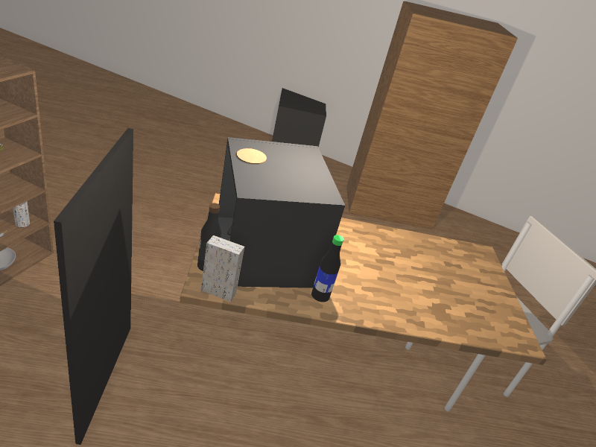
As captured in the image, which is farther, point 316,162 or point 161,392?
point 161,392

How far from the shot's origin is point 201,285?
1443 millimetres

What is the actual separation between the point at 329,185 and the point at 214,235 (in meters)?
0.376

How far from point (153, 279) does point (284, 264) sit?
1411 mm

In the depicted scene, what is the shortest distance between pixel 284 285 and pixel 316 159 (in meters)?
0.422

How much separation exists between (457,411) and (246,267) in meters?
1.508

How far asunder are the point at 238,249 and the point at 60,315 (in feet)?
4.712

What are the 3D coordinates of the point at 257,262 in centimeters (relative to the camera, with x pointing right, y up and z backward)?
(-12.1, -11.7, -145.7)

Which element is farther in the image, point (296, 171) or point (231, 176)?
point (231, 176)

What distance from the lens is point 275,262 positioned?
4.825 feet

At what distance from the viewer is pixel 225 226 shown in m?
1.717

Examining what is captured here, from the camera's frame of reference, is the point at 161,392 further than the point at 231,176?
Yes

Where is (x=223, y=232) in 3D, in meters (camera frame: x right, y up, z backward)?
(-0.259, -0.032, -1.683)

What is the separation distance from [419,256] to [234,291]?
0.756 metres

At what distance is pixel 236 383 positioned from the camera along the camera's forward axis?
2.236 metres

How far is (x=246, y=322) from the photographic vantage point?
2.546 metres

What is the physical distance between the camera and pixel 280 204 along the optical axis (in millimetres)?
1346

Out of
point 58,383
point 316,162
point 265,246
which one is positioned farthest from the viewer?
point 58,383

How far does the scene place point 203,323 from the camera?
2483mm

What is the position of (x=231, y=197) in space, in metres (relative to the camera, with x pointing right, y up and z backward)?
(-0.234, 0.090, -1.713)

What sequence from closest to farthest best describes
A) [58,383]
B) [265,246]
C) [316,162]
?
[265,246] < [316,162] < [58,383]

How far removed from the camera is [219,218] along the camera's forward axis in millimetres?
1746

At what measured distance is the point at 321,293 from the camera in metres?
1.501
